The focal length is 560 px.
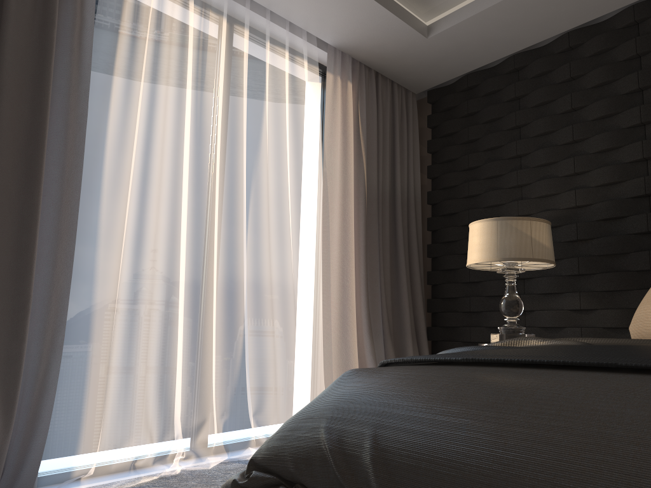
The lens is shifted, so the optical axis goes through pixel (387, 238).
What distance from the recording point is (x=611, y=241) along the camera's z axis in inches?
121

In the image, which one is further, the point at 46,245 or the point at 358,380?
the point at 46,245

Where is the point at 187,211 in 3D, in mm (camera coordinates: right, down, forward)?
(-1003, -134, 2818)

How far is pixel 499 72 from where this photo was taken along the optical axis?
3.84 m

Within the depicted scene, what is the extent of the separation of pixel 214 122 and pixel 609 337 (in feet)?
7.83

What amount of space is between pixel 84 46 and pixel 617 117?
271 centimetres

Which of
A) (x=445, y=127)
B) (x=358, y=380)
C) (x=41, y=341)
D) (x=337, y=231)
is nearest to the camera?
(x=358, y=380)

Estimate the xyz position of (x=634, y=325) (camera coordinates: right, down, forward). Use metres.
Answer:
(0.87, 0.31, 1.98)

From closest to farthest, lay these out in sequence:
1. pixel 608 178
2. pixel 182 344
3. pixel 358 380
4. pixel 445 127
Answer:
pixel 358 380 → pixel 182 344 → pixel 608 178 → pixel 445 127

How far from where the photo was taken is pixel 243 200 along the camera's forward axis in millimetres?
2979

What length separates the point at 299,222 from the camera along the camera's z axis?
337 cm

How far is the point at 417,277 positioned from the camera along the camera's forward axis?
4.02 metres

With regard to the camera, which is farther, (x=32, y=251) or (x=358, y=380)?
(x=32, y=251)

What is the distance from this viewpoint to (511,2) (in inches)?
124

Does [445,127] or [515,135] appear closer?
[515,135]

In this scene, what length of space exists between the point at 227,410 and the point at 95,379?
73cm

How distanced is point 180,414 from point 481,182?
7.72 ft

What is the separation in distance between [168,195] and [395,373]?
1.80 m

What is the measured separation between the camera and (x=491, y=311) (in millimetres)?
3604

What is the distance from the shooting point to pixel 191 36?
9.24ft

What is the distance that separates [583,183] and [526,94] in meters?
0.75

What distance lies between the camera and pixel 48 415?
210 centimetres

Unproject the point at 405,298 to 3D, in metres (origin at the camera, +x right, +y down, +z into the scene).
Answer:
(0.12, 0.41, 3.82)
